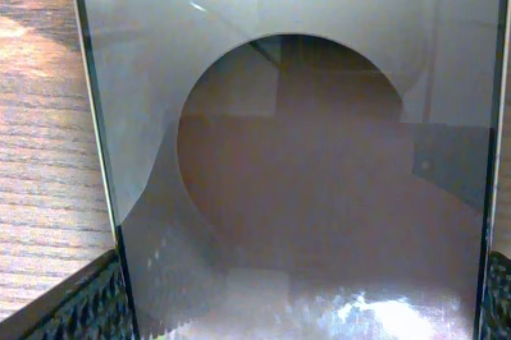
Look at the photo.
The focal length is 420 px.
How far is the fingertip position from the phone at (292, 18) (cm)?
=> ~5.7 centimeters
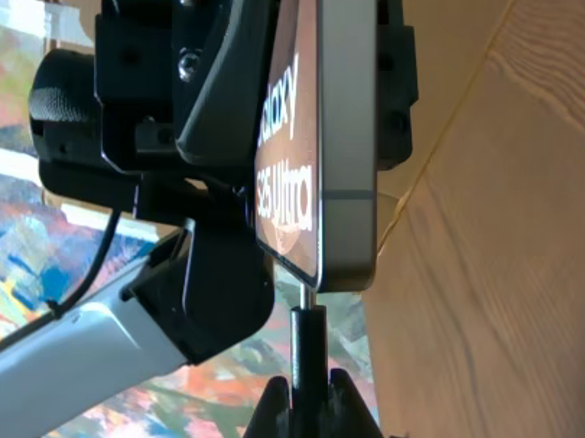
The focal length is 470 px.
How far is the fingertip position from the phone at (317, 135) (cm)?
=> ~5.8 centimeters
